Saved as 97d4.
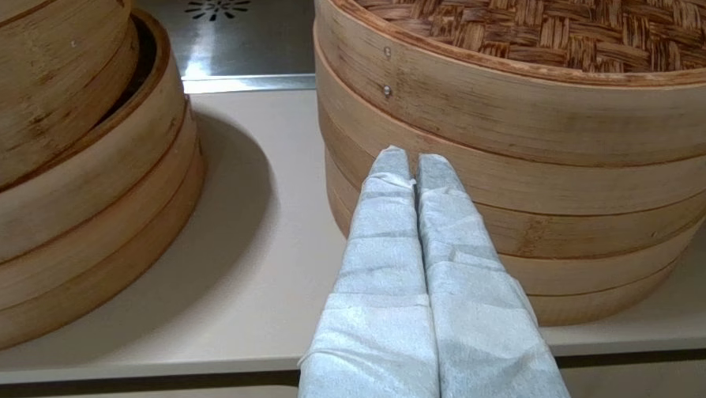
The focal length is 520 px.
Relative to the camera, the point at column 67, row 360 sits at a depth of 304 mm.
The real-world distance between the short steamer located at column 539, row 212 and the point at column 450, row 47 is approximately 95 mm.
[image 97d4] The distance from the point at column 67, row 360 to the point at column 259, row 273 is 121 mm.
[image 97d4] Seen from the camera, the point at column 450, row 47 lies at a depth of 224 mm.
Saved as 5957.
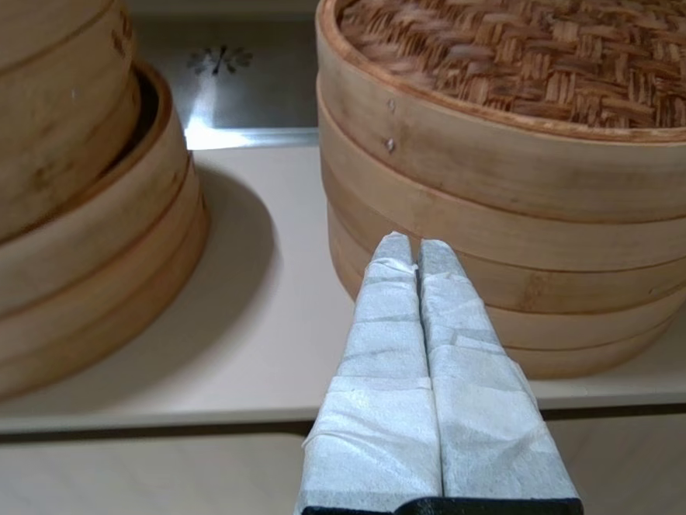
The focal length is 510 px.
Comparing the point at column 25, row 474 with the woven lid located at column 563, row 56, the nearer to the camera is the woven lid located at column 563, row 56.
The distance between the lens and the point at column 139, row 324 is 336 mm.
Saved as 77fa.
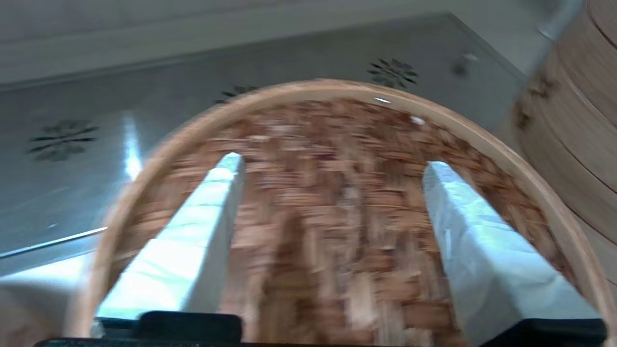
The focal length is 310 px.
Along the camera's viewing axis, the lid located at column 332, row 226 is 179 mm out.
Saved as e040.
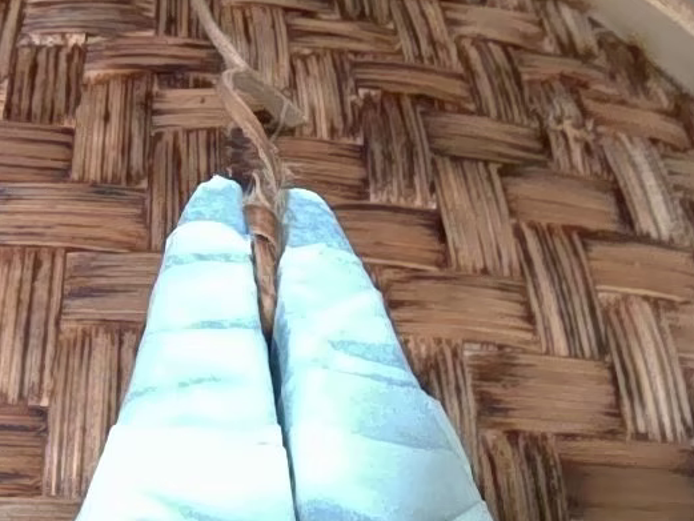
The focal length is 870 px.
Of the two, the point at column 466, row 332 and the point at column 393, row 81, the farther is the point at column 393, row 81.
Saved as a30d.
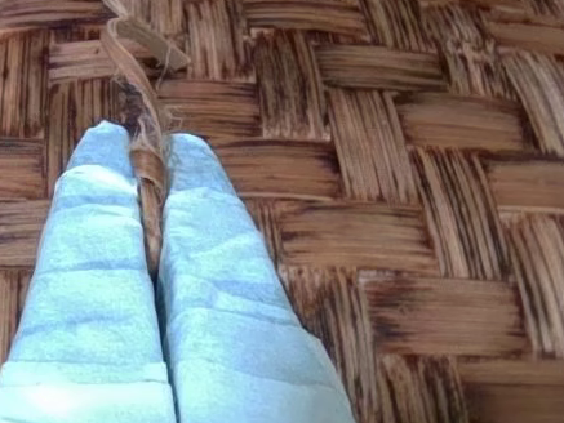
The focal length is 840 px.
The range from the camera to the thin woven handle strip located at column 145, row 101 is 154 mm.
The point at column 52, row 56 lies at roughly 160 mm from the camera.
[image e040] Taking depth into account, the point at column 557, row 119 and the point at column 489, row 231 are 32 mm apart.
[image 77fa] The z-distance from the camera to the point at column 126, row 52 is 546 mm.
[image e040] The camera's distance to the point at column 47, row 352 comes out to 130 mm.
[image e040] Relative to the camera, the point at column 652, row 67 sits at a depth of 192 mm.
